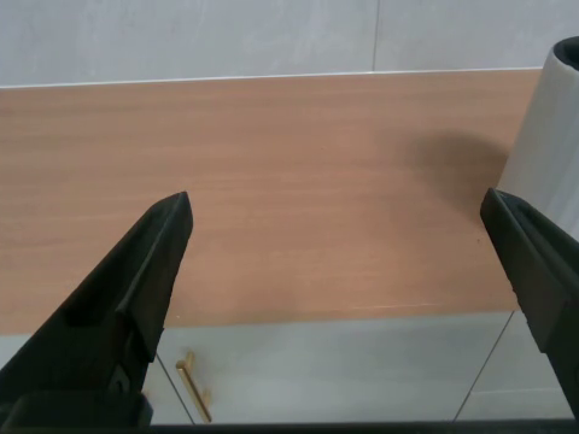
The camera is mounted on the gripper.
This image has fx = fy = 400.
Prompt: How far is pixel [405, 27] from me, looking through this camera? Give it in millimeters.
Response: Somewhere near 779 mm.

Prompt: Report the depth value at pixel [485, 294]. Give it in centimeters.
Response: I'd say 38.8 cm.

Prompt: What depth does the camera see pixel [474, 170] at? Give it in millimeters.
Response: Maybe 552 mm.

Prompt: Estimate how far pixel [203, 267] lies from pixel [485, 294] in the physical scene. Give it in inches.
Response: It's about 11.8 in.

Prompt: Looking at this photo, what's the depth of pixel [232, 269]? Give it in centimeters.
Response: Estimated at 42.9 cm.

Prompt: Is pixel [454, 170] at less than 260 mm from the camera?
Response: no

